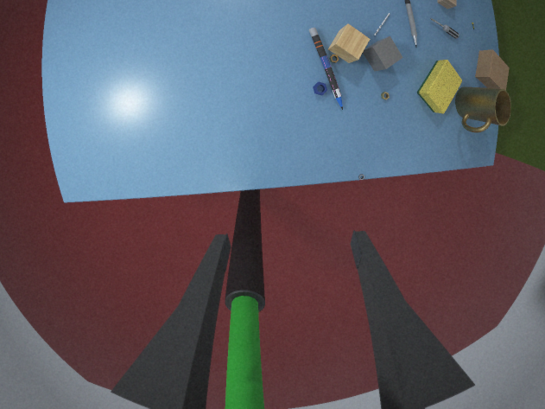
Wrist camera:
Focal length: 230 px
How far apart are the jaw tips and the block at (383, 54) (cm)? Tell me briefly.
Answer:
My estimate: 31.8 centimeters.
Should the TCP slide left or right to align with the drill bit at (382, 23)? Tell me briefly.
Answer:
I'd say right.
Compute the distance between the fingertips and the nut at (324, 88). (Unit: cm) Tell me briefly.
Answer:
About 27.9 centimeters from the nut at (324, 88).
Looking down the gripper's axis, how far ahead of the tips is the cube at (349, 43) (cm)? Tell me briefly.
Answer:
Close to 25.8 centimeters.
